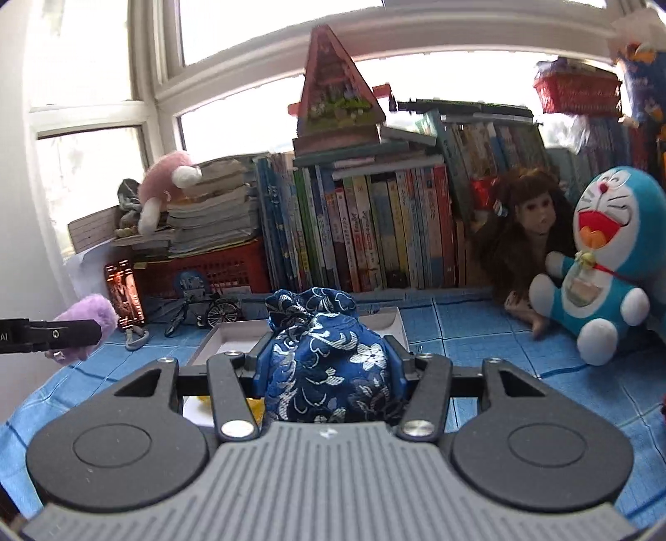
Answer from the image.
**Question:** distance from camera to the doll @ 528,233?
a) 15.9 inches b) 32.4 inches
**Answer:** a

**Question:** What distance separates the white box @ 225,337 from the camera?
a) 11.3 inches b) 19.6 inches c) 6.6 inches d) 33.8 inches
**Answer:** b

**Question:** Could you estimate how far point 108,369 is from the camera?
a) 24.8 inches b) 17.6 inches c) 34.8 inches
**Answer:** b

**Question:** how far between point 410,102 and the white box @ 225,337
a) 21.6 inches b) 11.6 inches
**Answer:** a

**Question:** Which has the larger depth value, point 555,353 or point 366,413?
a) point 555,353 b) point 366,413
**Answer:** a

